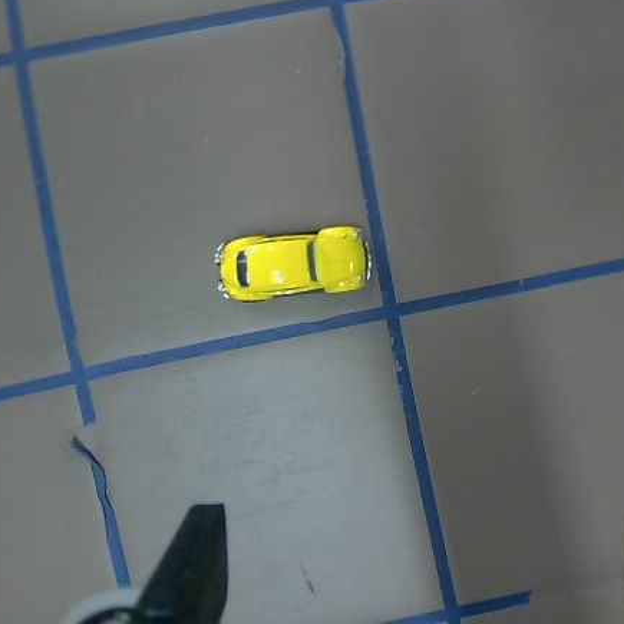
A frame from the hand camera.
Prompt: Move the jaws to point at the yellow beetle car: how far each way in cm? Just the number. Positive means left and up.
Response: [+8.8, +3.5]

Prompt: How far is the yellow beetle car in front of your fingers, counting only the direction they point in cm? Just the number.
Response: 29.5

